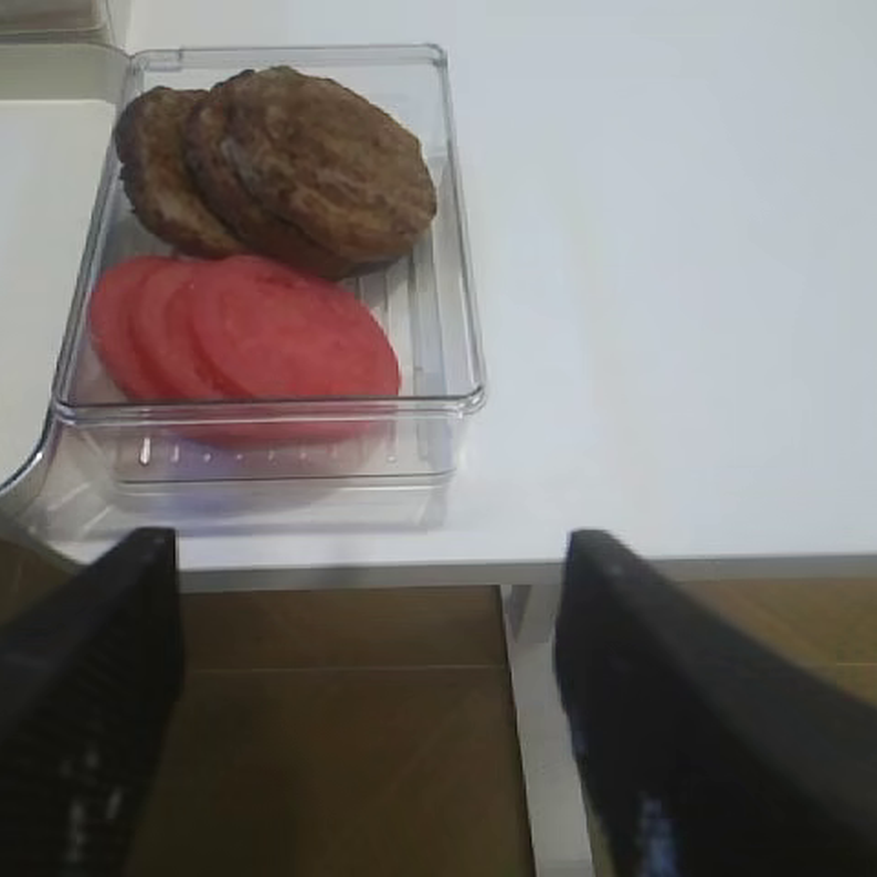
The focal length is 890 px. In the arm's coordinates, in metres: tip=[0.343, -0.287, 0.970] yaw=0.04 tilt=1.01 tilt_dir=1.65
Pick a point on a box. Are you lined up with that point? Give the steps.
Box: at (415, 320)
Spot straight below the gripper: (398, 830)
Gap right in the image ≈ 0.010 m
Gap up in the image ≈ 0.186 m
Image right, in the arm's axes = (cos(yaw), sin(yaw)) = (cos(0.04), sin(0.04)) = (0.999, 0.040)
Image up, in the arm's axes = (-sin(yaw), cos(yaw)) = (-0.040, 0.999)
Move = gap right × image right + gap up × image up = 0.010 × (0.999, 0.040) + 0.186 × (-0.040, 0.999) = (0.003, 0.186) m
Goal = tip + move = (0.343, -0.287) + (0.003, 0.186) = (0.346, -0.101) m
Distance to move = √(0.003² + 0.186²) = 0.186 m
Lined up (within 0.02 m)? 0.186 ≥ 0.02, so no
